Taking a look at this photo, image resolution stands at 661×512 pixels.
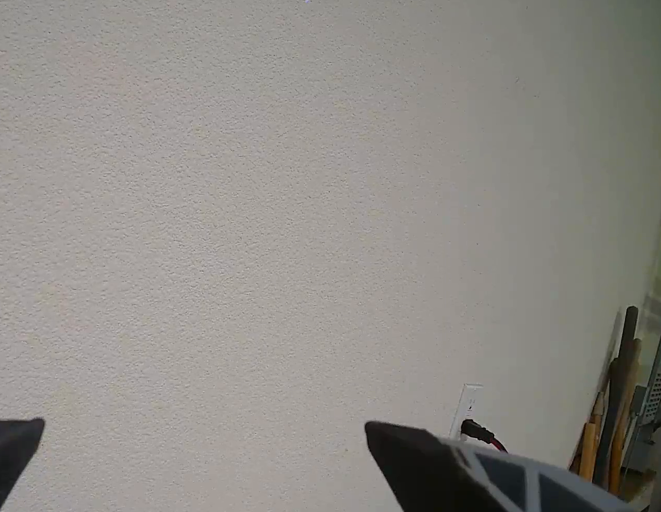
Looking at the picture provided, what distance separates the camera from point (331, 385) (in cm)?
67.8

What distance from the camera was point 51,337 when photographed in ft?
1.30

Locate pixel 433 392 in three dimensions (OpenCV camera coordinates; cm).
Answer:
(17.8, 22.4, 87.2)

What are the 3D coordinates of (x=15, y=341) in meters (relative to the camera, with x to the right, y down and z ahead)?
(-0.259, 0.069, 0.374)

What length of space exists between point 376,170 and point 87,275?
1.301 ft

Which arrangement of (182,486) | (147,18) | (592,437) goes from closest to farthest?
(147,18), (182,486), (592,437)

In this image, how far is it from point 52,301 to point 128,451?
0.18 meters

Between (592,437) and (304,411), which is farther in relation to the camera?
(592,437)

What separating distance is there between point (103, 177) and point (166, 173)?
6.4cm

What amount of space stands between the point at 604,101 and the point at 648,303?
3.105 ft

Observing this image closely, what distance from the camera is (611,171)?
52.43 inches

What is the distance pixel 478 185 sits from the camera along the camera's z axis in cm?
86.3

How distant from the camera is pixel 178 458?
51.5 centimetres

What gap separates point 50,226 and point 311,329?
34.7cm

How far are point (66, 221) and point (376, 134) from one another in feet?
1.34

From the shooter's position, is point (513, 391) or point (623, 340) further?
point (623, 340)

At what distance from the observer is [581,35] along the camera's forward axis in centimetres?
109.6

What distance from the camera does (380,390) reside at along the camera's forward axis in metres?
0.76

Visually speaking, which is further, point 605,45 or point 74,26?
point 605,45

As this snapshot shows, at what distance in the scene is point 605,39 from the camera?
3.948ft

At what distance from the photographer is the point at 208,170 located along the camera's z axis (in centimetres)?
49.3

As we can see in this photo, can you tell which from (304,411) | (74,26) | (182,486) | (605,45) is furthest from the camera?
(605,45)

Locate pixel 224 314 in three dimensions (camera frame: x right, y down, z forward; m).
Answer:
(-0.107, 0.061, 0.532)
